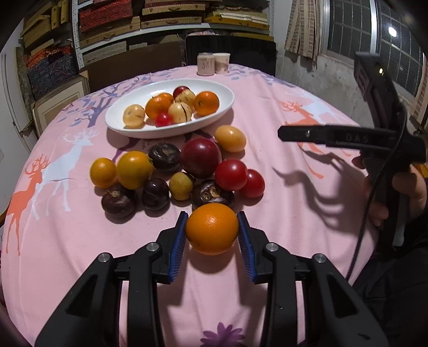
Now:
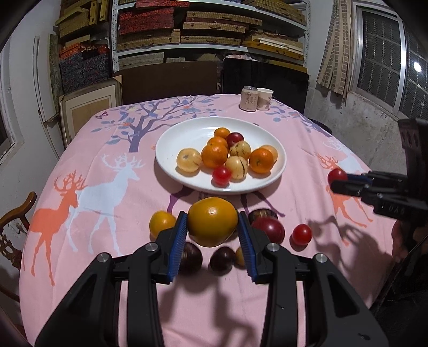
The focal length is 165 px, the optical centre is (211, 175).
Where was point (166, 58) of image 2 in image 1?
[128, 46]
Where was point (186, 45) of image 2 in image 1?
[146, 30]
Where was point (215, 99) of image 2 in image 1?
[174, 71]
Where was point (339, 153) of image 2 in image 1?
[303, 99]
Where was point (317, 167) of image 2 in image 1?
[275, 107]
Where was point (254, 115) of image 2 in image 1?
[211, 78]
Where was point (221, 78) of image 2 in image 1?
[185, 56]
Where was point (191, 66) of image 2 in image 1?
[153, 49]
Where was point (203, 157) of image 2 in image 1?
[146, 110]
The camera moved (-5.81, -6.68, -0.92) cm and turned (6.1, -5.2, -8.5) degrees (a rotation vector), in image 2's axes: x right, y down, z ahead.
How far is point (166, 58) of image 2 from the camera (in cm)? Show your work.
In image 1: (128, 46)
Lens distortion: too large to triangulate
Estimated depth: about 111.2 cm
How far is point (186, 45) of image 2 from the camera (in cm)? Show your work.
In image 1: (146, 30)
Lens distortion: too large to triangulate
Estimated depth: about 103.9 cm
